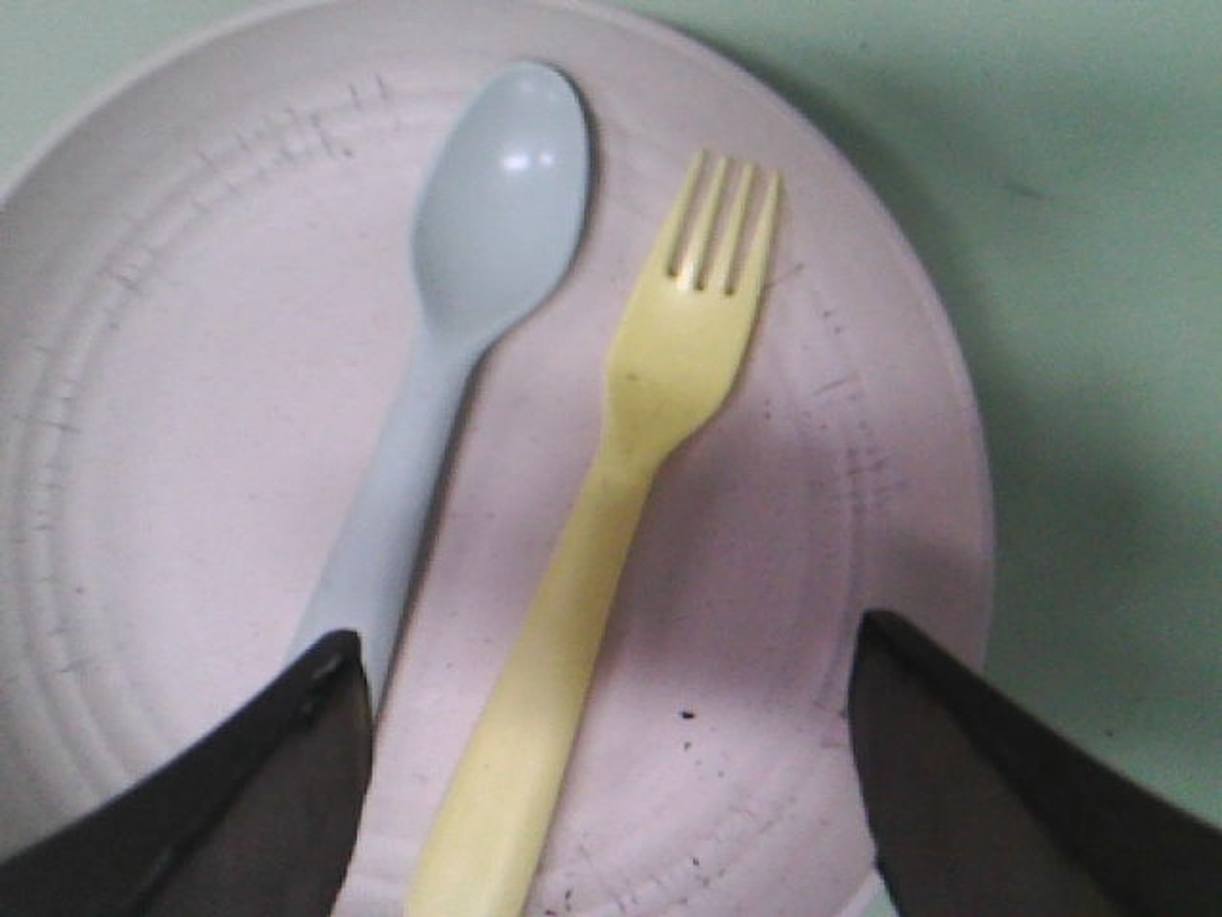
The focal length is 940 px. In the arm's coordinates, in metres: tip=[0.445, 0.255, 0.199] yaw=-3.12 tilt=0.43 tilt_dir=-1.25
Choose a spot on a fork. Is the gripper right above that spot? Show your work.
Fork: at (676, 354)
Where the gripper would land: (674, 614)
Offset right in the picture ≈ 0.002 m
Offset up in the picture ≈ 0.051 m
Picture right, in the arm's axes = (cos(yaw), sin(yaw)) = (cos(-3.12), sin(-3.12)) = (-1.000, -0.022)
Picture up, in the arm's axes = (-sin(yaw), cos(yaw)) = (0.022, -1.000)
Move = offset right * picture right + offset up * picture up = 0.002 * (-1.000, -0.022) + 0.051 * (0.022, -1.000) = (-0.001, -0.051) m
New position = tip + move = (0.445, 0.255) + (-0.001, -0.051) = (0.444, 0.204) m
Distance to move = sqrt((-0.001)^2 + (-0.051)^2) = 0.051 m
Lined up (within 0.02 m)? 0.051 >= 0.02, so no
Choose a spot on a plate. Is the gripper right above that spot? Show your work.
Plate: at (210, 297)
Where the gripper would land: (674, 614)
Offset right in the picture ≈ -0.093 m
Offset up in the picture ≈ 0.066 m
Picture right, in the arm's axes = (cos(yaw), sin(yaw)) = (cos(-3.12), sin(-3.12)) = (-1.000, -0.022)
Picture up, in the arm's axes = (-sin(yaw), cos(yaw)) = (0.022, -1.000)
Move = offset right * picture right + offset up * picture up = -0.093 * (-1.000, -0.022) + 0.066 * (0.022, -1.000) = (0.094, -0.064) m
New position = tip + move = (0.445, 0.255) + (0.094, -0.064) = (0.539, 0.191) m
Distance to move = sqrt(0.094^2 + (-0.064)^2) = 0.114 m
Lined up (within 0.02 m)? 0.114 >= 0.02, so no
